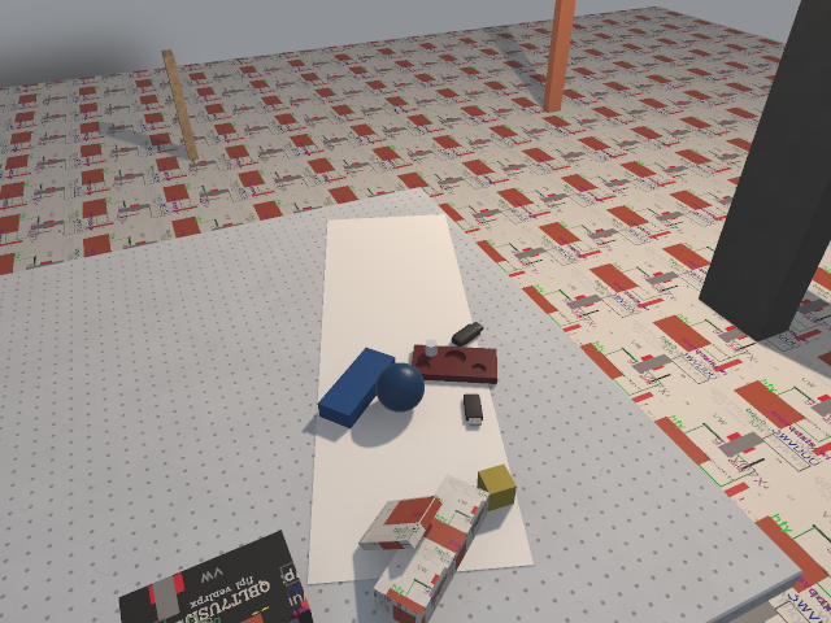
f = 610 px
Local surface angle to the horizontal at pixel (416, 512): 41°
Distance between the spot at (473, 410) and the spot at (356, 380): 14 cm
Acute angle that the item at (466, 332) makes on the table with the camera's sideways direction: 45°
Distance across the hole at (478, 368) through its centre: 2 cm
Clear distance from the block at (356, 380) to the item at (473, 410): 10 cm
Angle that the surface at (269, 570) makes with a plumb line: 90°
